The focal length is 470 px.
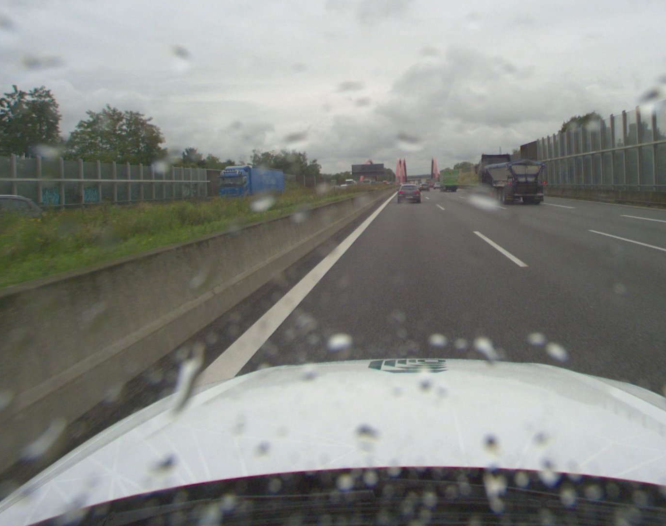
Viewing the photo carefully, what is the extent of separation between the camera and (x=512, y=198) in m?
28.3

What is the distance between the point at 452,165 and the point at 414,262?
70179 mm

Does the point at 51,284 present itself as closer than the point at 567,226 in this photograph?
Yes

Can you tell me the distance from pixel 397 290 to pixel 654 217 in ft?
50.8

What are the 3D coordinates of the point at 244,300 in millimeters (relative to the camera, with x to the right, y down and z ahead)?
(-1110, 445, 6611)

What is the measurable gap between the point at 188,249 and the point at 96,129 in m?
59.0

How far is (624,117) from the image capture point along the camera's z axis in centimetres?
2975

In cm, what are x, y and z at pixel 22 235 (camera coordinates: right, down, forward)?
(-349, -37, 600)

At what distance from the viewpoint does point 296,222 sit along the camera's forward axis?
33.9ft

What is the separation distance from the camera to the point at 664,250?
30.3 ft

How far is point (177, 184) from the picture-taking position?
51.5m

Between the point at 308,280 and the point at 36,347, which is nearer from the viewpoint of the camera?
the point at 36,347

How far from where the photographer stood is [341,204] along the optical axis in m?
16.9

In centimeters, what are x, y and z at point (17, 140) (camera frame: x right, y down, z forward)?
(-3158, -1266, 5162)

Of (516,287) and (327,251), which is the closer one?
(516,287)

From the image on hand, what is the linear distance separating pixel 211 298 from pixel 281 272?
9.13 feet

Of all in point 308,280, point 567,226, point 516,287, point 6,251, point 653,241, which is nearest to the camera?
point 6,251

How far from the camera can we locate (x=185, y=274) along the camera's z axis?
5.35m

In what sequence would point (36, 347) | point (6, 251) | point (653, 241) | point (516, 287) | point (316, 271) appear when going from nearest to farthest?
point (36, 347) → point (6, 251) → point (516, 287) → point (316, 271) → point (653, 241)

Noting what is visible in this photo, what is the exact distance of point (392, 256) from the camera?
32.0 ft

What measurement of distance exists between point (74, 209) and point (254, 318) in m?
5.41

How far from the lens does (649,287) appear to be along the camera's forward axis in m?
6.23

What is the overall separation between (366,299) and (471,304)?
55.3 inches
